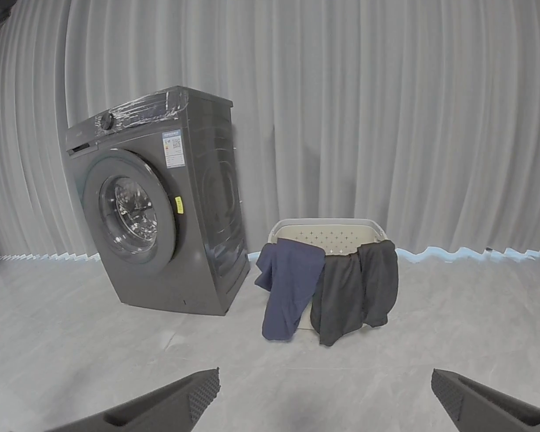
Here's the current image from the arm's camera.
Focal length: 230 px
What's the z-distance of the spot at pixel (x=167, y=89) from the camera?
65.2 centimeters.
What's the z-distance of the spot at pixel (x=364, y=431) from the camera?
38.7 centimeters.
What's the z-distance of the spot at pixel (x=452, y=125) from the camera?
92.4 centimeters.
